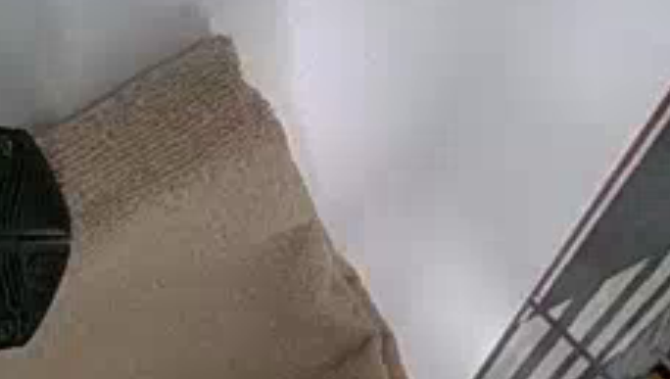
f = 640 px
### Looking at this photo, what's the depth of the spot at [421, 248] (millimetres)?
Roughly 421 millimetres.

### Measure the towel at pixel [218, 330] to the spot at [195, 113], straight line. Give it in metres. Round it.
roughly 0.10 metres

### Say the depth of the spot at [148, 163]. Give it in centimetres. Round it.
The spot at [148, 163] sits about 21 centimetres away.

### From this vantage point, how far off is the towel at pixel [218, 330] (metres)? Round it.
It's 0.27 metres away.

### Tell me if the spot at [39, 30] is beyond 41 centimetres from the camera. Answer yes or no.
No.

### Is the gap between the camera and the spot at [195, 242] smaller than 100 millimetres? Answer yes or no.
No.

